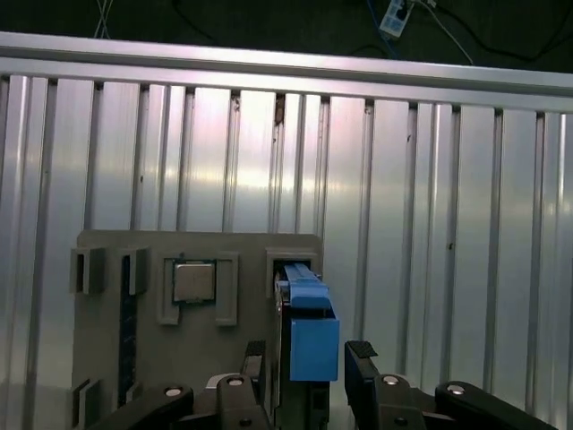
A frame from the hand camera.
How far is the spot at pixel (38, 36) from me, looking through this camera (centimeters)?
30.6 cm
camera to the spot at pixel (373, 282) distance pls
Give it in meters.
0.314 m
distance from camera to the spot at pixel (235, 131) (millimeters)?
318 mm
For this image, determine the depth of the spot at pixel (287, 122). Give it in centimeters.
31.5 cm
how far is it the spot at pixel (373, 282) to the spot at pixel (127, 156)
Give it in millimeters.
243 mm
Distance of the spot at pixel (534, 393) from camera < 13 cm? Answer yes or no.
No
